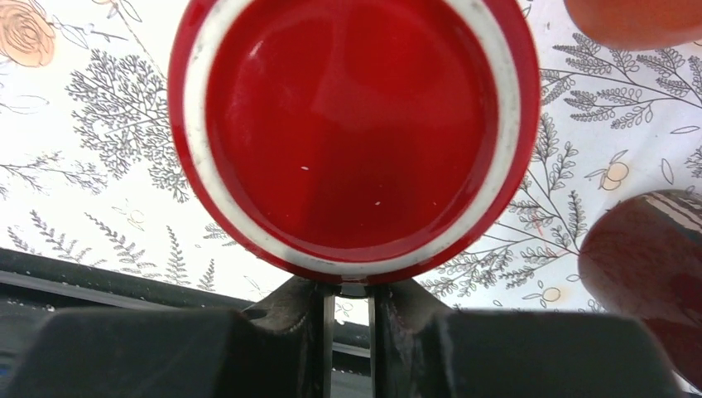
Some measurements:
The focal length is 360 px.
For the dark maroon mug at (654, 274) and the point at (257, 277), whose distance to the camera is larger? The point at (257, 277).
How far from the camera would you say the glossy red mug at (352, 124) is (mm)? Roughly 79mm.
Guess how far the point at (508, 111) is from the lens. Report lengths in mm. Roughly 73mm.
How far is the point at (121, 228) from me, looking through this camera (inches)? Roughly 7.3in.
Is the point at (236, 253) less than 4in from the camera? Nope.
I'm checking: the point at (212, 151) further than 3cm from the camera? Yep.
